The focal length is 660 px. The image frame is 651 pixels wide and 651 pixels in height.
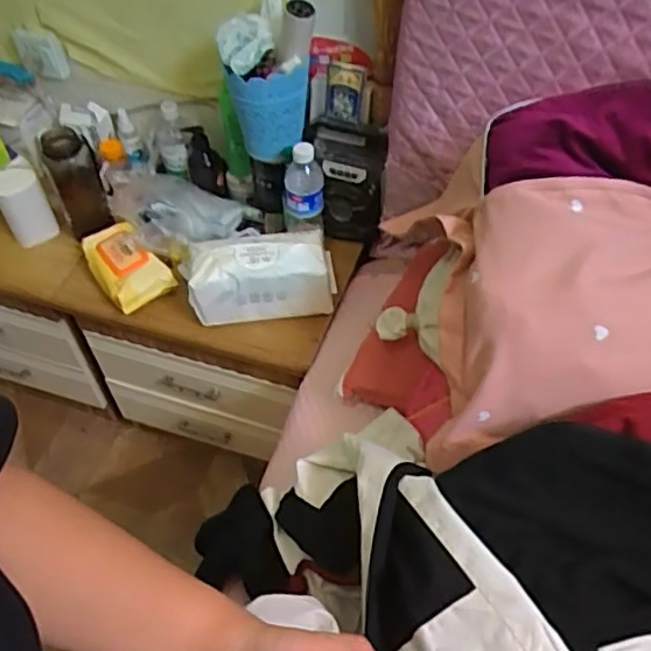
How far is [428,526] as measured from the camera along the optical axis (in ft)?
2.028

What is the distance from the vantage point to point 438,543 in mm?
607

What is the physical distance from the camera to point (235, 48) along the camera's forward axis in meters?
0.981

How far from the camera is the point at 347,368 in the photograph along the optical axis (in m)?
0.951

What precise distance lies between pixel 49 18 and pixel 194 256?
0.538m

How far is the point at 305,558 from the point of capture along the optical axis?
75.6cm

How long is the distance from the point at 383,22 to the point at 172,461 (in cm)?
95.9

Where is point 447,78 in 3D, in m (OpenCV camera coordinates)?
(0.167, -0.339, 0.912)

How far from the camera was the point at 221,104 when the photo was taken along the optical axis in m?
1.115

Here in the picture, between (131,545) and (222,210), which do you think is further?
(222,210)

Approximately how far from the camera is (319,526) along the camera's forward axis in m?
0.750

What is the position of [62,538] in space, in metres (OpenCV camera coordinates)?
(-0.160, 0.129, 0.403)

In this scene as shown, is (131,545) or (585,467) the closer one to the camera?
(131,545)

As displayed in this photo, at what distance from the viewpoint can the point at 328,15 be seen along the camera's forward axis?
1032 mm

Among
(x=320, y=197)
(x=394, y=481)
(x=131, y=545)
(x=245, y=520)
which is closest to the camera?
(x=131, y=545)

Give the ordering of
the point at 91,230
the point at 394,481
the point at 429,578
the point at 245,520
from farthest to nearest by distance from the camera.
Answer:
the point at 91,230 > the point at 245,520 > the point at 394,481 > the point at 429,578

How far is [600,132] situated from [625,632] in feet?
1.601

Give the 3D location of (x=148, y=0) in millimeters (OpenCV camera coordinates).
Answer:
(-302, -555, 1134)

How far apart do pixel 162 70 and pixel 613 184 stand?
827mm

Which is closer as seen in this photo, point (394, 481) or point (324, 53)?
point (394, 481)

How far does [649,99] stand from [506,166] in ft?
0.503

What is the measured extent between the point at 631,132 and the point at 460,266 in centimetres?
22.3

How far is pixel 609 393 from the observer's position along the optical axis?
66.1 centimetres
